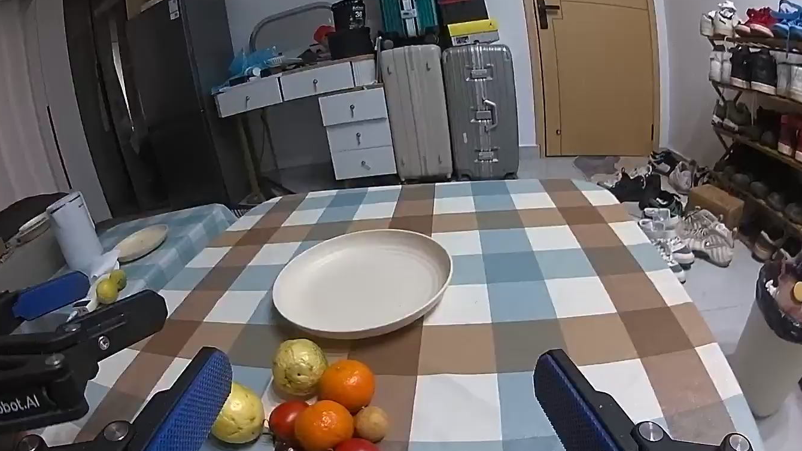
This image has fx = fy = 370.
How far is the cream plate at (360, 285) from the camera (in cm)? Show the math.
Actual span ≈ 19.9 cm
Opposite edges: (274, 302), (451, 266)
Apparent span = sqrt((451 - 274)^2 + (302 - 266)^2) = 181 px
Depth = focal length * actual span / apparent span = 370 * 19.9 / 181 = 40.7 cm
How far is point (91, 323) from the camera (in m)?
0.104
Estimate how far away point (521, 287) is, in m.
0.382
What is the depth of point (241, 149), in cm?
235.7
